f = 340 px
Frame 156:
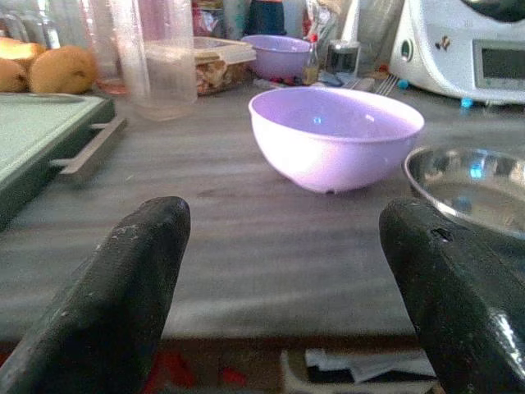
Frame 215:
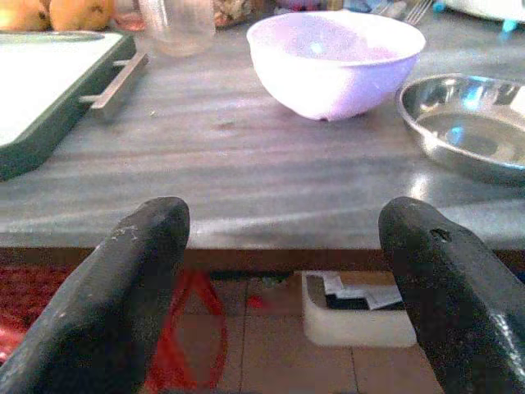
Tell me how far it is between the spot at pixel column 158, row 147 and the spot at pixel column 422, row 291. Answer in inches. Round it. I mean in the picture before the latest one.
About 12 in.

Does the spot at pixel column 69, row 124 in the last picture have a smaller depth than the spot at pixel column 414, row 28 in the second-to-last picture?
Yes.

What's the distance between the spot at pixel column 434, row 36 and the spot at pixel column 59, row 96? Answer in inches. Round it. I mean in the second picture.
About 17 in.

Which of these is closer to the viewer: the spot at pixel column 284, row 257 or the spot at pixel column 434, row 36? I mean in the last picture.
The spot at pixel column 284, row 257.

